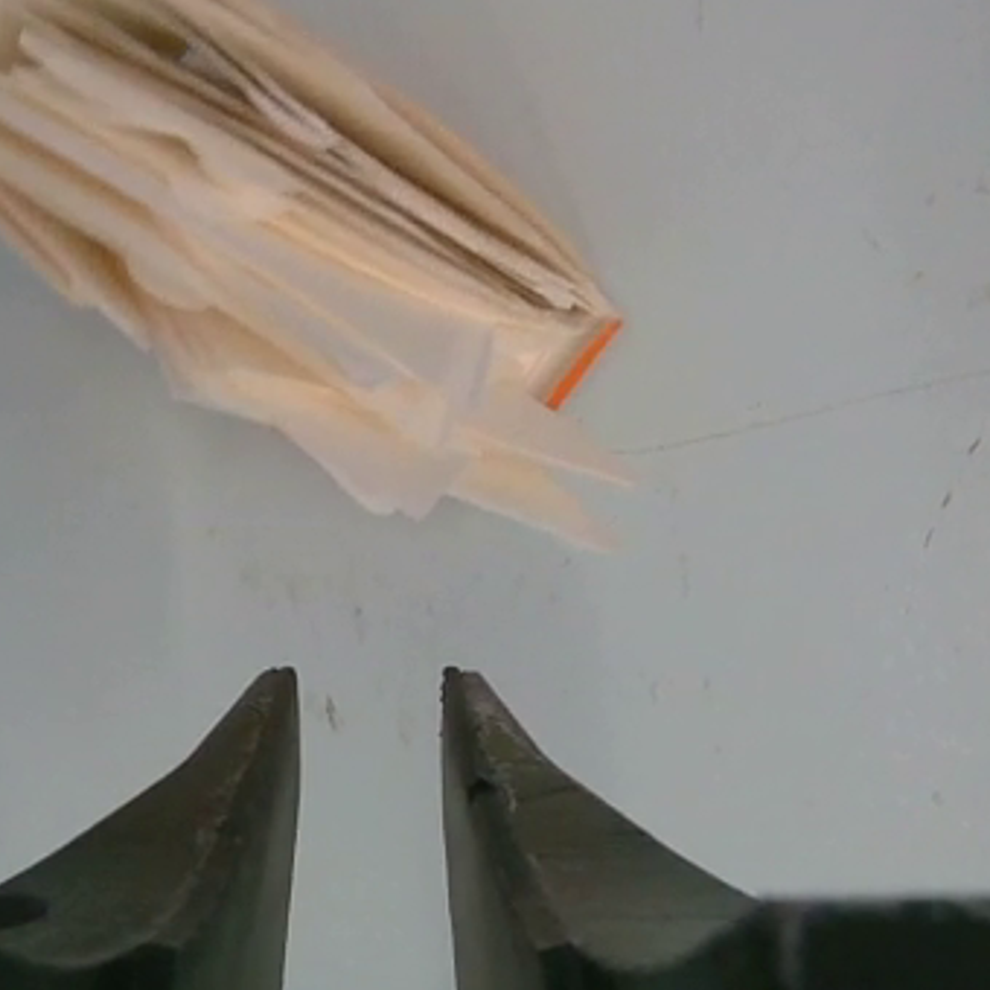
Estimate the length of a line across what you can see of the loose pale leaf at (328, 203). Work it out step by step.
Physical size: about 6.9 cm
Opposite edges: (167, 371), (417, 111)
Apparent size = sqrt((417 - 167)^2 + (371 - 111)^2) = 361 px
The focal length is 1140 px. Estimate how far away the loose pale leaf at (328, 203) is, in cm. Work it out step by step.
Distance = focal length * physical size / apparent size = 1140 * 6.9 / 361 = 21.8 cm
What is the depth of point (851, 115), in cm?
29.3
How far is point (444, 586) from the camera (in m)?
0.32
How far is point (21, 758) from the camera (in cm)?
34.5
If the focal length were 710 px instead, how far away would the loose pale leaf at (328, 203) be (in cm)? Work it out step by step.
Distance = focal length * physical size / apparent size = 710 * 6.9 / 361 = 13.6 cm
